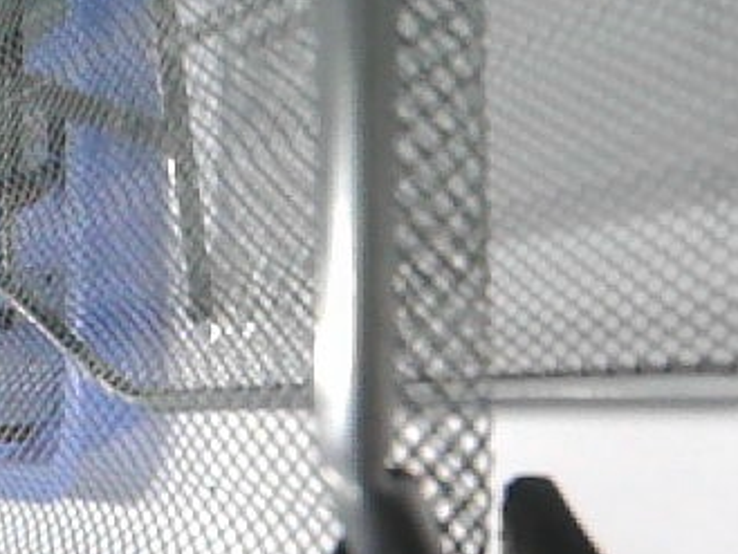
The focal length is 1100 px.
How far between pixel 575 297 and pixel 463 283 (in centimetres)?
4.9

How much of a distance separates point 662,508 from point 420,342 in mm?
143

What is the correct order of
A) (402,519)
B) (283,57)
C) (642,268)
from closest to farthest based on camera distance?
(402,519) → (642,268) → (283,57)

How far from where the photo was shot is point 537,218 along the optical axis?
24.0 centimetres

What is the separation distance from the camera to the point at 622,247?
22.3cm

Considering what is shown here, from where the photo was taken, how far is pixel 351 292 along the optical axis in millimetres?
76

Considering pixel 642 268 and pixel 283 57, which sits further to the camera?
pixel 283 57

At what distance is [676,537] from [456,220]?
0.074 m

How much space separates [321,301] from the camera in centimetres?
7.7

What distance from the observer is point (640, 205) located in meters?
0.219

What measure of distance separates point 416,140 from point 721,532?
0.477 ft

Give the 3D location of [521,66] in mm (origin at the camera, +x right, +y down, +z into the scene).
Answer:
(33, -46, 240)

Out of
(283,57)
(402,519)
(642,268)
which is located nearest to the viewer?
(402,519)

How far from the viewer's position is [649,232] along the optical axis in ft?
0.714

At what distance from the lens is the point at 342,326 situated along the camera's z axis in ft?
0.249

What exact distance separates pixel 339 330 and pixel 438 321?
2.2 cm

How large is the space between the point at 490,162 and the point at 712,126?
0.185 feet

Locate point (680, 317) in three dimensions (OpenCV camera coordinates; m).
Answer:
(0.061, 0.008, 0.212)

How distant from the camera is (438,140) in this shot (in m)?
0.094

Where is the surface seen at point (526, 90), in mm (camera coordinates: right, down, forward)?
(34, -41, 238)

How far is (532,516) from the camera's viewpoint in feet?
0.335
